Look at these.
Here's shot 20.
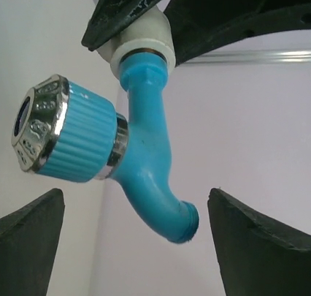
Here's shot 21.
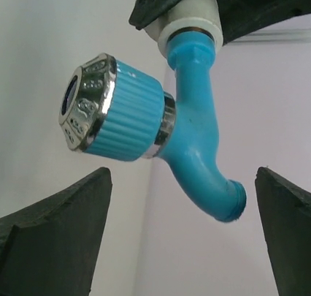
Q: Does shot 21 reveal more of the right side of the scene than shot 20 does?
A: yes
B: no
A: B
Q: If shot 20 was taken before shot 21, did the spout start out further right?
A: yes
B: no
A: B
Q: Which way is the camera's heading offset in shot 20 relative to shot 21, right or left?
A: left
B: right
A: B
